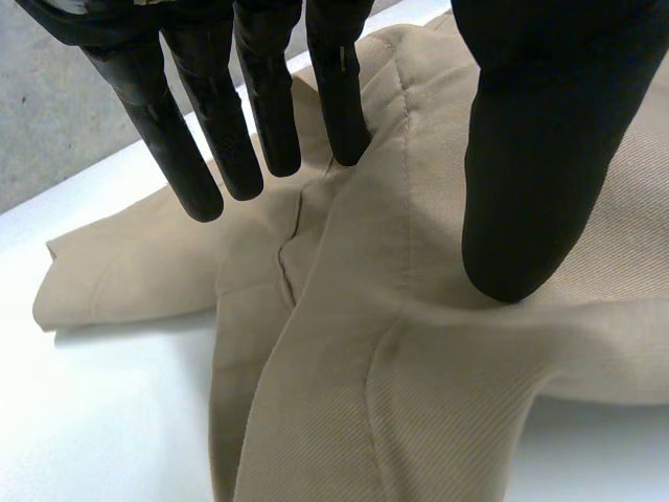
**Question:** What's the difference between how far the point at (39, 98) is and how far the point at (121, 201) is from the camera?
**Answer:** 7.8 centimeters.

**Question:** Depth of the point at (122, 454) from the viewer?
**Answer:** 17.4 centimeters.

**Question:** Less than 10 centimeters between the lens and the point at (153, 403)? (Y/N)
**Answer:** N.

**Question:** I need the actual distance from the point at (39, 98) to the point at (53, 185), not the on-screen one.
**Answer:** 10.7 centimeters.

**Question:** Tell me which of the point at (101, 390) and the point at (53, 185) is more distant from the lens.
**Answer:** The point at (53, 185).

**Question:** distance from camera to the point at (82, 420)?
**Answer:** 19.5 centimeters.

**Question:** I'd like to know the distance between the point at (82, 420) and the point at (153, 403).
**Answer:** 3.9 centimeters.

